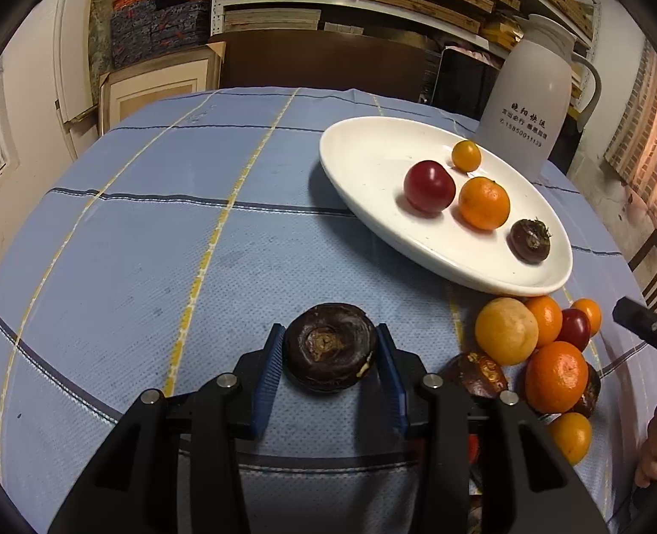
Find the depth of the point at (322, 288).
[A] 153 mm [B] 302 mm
A

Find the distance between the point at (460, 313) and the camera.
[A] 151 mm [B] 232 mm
A

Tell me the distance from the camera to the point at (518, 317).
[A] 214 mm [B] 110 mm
B

